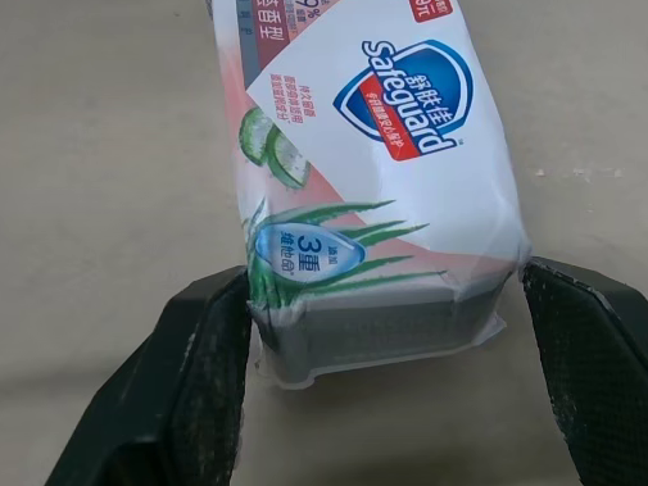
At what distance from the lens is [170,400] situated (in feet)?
0.20

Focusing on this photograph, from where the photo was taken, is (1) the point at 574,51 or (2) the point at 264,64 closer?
(2) the point at 264,64

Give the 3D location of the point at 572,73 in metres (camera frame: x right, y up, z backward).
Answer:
(0.088, 0.060, -0.173)

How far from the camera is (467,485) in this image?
100mm

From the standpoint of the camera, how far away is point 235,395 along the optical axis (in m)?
0.09

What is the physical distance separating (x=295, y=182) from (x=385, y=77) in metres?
0.03

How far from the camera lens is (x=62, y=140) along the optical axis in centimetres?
16.5

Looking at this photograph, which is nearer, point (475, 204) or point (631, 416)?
point (631, 416)

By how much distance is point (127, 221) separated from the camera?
0.15 m

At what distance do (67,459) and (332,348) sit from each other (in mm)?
48

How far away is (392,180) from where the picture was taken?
0.307ft

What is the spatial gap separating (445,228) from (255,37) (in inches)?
2.48

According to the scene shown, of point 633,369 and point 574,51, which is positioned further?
point 574,51

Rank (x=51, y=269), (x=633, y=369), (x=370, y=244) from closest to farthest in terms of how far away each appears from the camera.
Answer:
(x=633, y=369) → (x=370, y=244) → (x=51, y=269)

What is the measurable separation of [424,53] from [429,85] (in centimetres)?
1.0

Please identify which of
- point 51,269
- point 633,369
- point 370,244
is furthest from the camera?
point 51,269

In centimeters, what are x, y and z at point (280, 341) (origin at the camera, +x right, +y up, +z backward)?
(-0.7, -1.7, -9.1)

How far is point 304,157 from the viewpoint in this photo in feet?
0.32

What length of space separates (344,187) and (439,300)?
0.03 metres

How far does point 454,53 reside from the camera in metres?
0.11

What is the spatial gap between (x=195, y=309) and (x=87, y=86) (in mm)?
131

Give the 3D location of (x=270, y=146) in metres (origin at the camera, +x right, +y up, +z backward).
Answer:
(-0.010, 0.019, -0.100)

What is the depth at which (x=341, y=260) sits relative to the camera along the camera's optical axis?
87 millimetres
